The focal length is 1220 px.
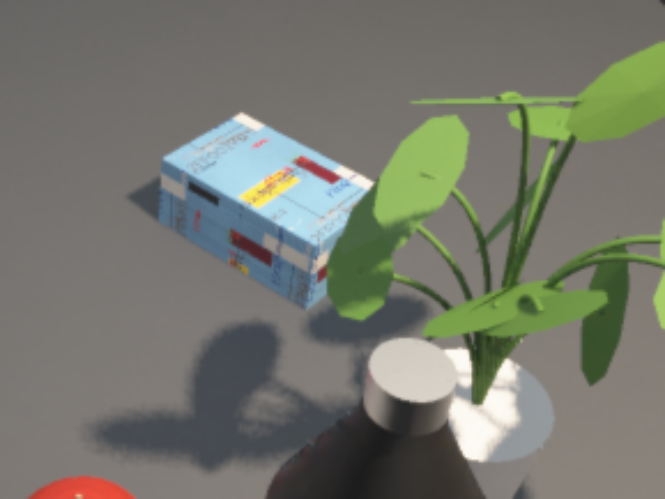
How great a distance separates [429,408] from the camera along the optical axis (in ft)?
1.330

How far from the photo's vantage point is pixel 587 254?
0.646 metres

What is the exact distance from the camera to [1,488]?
0.743 meters

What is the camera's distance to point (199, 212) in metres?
0.924

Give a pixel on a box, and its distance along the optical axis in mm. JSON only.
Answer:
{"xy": [261, 205], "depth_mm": 890}
